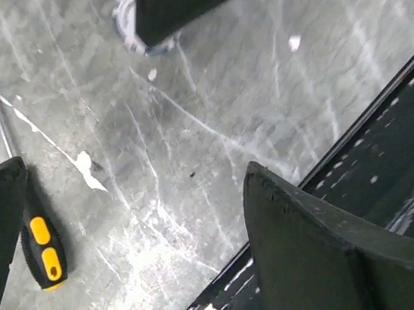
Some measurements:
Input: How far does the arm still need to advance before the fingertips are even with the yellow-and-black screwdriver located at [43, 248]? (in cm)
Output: Approx. 1.9 centimetres.
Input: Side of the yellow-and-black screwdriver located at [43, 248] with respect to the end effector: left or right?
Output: Left.
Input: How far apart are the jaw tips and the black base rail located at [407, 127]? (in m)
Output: Approx. 0.243 metres.
